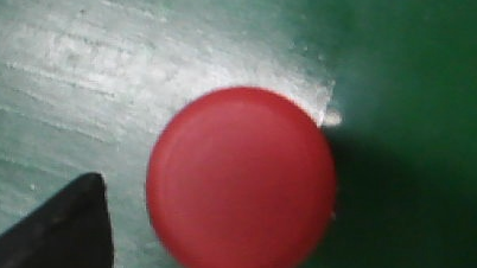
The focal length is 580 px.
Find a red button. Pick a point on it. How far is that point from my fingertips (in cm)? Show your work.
Where the fingertips would meet: pixel (309, 213), depth ≈ 11.7 cm
Red button: pixel (241, 185), depth ≈ 11.0 cm
Ahead = object depth - fingertip depth = 11.0 - 11.7 = -0.7 cm
Right of the fingertips ≈ -1.3 cm
Down from the fingertips ≈ -0.7 cm
Total distance = sqrt(ahead^2 + right^2 + down^2) = sqrt((-0.7)^2 + (-1.3)^2 + (-0.7)^2) = 1.6 cm
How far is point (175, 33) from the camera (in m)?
0.20
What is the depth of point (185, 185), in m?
0.11
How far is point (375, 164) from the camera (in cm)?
18.8
